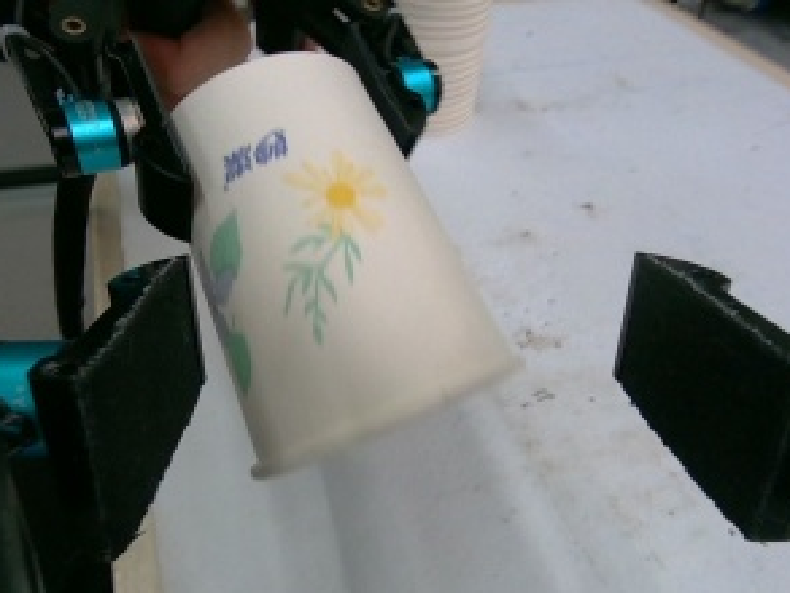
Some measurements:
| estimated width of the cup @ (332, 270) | 5 centimeters |
